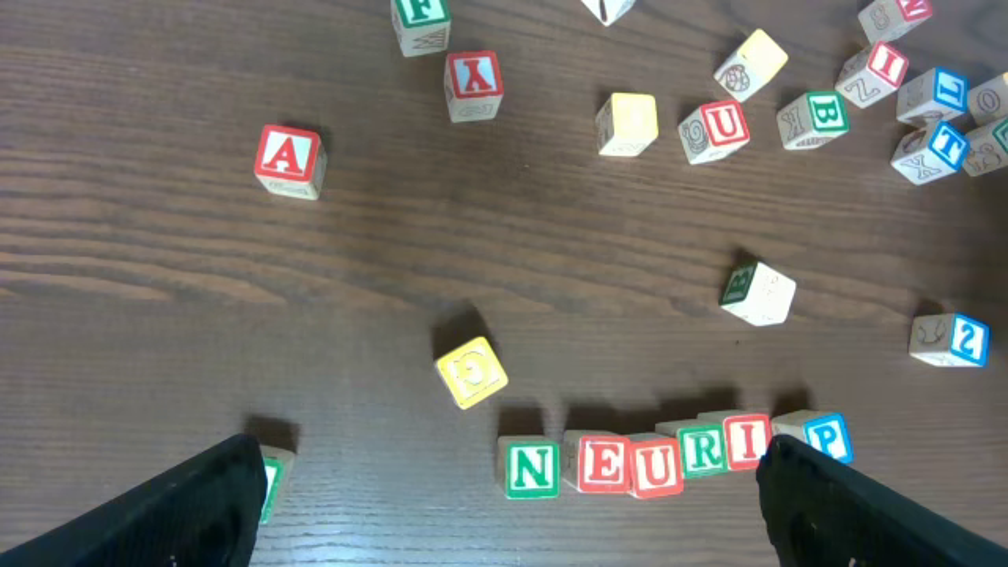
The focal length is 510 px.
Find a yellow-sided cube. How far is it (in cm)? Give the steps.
Pixel: (470, 369)
Endpoints: (458, 348), (486, 397)
Apparent span = √((486 − 458)² + (397 − 348)²) = 56 px
Actual span ≈ 3.1 cm
Distance = focal length × actual span / apparent span = 510 × 3.1 / 56 = 28.2 cm
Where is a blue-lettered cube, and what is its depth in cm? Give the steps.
Pixel: (950, 339)
Endpoints: (949, 314), (949, 366)
Apparent span = 366 − 314 = 52 px
Actual span ≈ 3.7 cm
Distance = focal length × actual span / apparent span = 510 × 3.7 / 52 = 36.3 cm
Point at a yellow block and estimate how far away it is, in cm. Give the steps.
Pixel: (761, 52)
Endpoints: (746, 39), (778, 71)
Apparent span = √((778 − 746)² + (71 − 39)²) = 45 px
Actual span ≈ 3.1 cm
Distance = focal length × actual span / apparent span = 510 × 3.1 / 45 = 35.1 cm
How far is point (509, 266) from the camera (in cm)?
32.2
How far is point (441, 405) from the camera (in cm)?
30.1
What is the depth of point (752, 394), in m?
0.34
